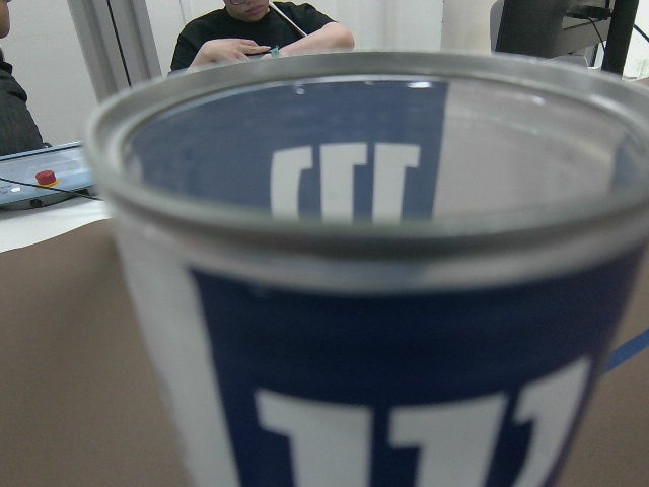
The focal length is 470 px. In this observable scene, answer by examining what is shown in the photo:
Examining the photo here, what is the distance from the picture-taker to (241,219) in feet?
0.33

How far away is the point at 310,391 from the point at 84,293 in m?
0.37

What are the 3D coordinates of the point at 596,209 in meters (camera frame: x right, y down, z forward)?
(0.087, -0.011, 0.149)

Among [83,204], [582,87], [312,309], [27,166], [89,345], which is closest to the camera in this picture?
[312,309]

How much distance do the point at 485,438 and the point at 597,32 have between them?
3.619 ft

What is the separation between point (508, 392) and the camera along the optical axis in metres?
0.12

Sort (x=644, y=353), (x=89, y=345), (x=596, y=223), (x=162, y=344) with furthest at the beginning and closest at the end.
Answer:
(x=89, y=345)
(x=644, y=353)
(x=596, y=223)
(x=162, y=344)

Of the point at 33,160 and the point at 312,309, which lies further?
the point at 33,160

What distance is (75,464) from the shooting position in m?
0.27

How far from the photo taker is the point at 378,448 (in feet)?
0.34

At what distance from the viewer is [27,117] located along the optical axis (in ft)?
3.98

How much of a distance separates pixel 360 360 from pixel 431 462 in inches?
1.36

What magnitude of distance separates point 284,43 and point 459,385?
1.51m

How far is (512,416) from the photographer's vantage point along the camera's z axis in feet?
0.43

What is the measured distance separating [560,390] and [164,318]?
0.12 m

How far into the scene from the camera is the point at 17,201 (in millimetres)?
773

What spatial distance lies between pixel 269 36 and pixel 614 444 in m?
1.45

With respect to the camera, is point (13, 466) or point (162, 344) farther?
point (13, 466)

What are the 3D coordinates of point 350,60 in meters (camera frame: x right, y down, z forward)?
(0.010, -0.071, 0.181)

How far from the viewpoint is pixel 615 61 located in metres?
0.91

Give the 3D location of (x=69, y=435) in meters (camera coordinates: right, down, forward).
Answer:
(-0.156, 0.116, 0.286)

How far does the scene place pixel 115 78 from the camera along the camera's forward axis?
1.415 feet

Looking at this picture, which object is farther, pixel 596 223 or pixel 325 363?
pixel 596 223
